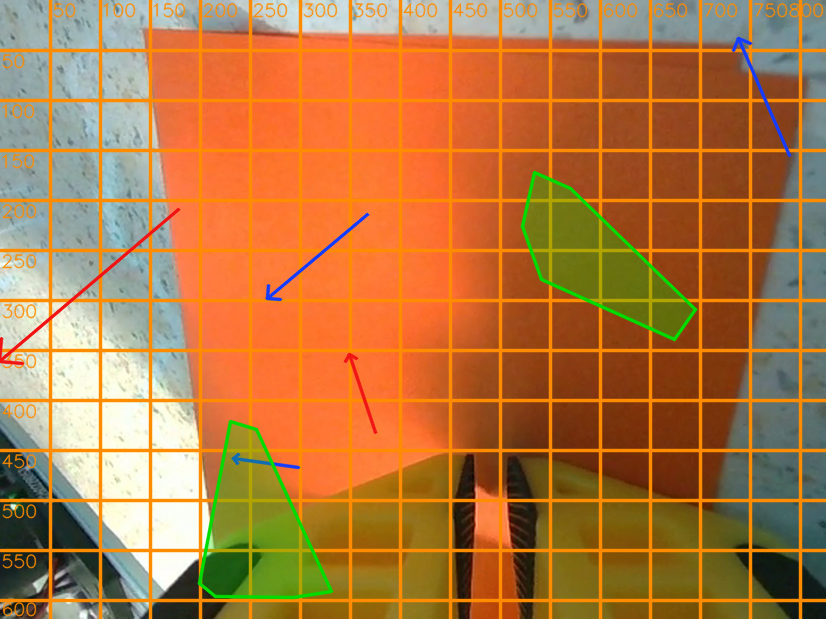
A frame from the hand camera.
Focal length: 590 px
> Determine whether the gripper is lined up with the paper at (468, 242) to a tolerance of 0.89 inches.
No
